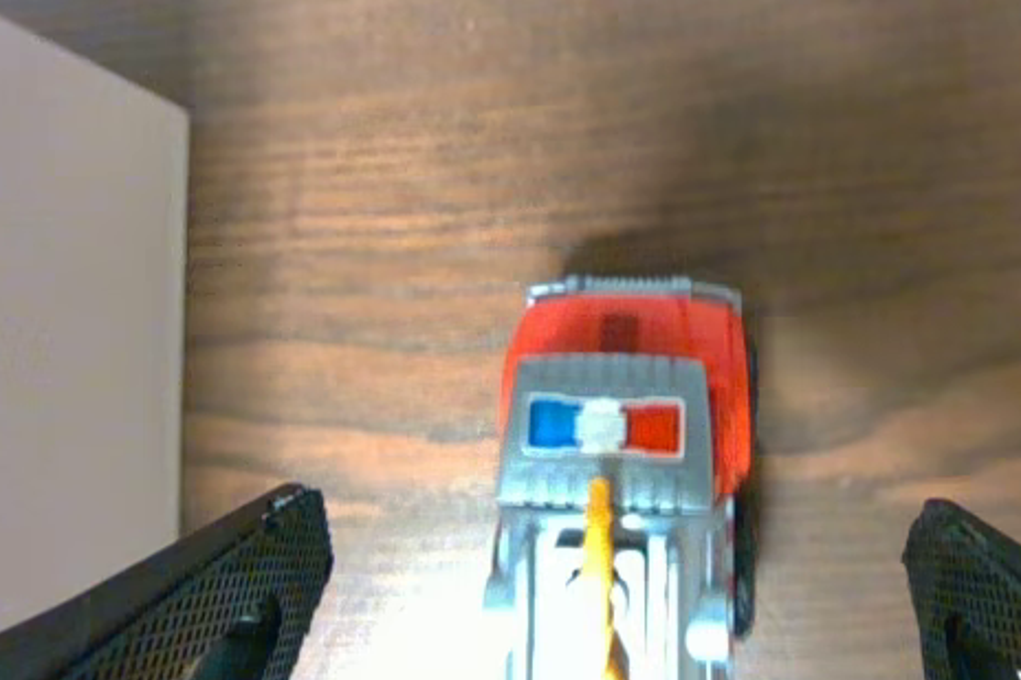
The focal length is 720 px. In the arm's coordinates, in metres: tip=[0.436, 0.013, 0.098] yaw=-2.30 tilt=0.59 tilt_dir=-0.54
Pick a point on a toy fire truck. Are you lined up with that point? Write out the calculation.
Toy fire truck: pixel (621, 586)
Spot straight below the gripper: (636, 508)
Offset right in the picture: about -0.004 m
Offset up in the picture: about -0.014 m
Picture right, in the arm's axes = (cos(yaw), sin(yaw)) = (cos(-2.30), sin(-2.30)) = (-0.666, -0.746)
Picture up, in the arm's axes = (-sin(yaw), cos(yaw)) = (0.746, -0.666)
Move = offset right * picture right + offset up * picture up = -0.004 * (-0.666, -0.746) + (-0.014) * (0.746, -0.666) = (-0.008, 0.012) m
New position = tip + move = (0.436, 0.013) + (-0.008, 0.012) = (0.428, 0.025) m
Distance to move = sqrt((-0.008)^2 + 0.012^2) = 0.014 m
Lined up (within 0.02 m)? 0.014 < 0.02, so yes
